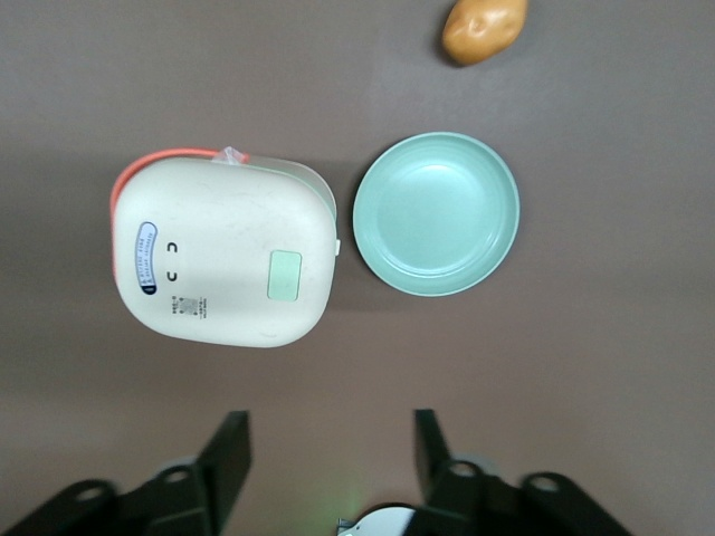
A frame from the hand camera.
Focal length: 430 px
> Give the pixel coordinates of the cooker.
223,262
